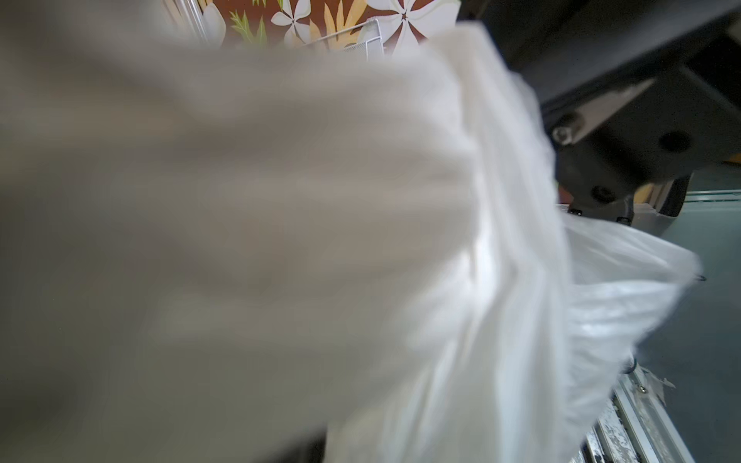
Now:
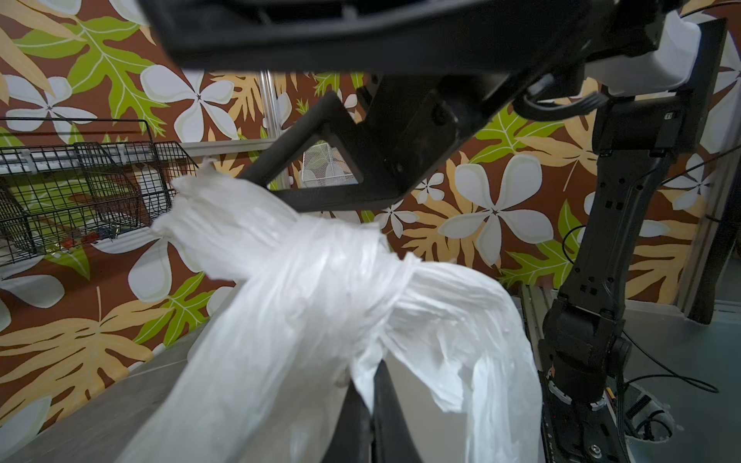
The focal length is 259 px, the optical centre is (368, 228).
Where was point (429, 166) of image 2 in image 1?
moved
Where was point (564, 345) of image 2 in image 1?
moved
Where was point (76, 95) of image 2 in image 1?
out of view
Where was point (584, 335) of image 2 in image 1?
moved
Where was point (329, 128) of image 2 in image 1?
moved
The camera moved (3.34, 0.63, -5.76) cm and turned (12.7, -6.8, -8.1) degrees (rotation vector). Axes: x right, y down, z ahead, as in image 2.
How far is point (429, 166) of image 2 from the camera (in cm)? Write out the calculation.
In image 1: it moved, so can't triangulate
Depth by eye ≈ 11.0 cm
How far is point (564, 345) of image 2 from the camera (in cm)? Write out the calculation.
In image 1: it moved, so can't triangulate
Depth by eye ≈ 35.5 cm
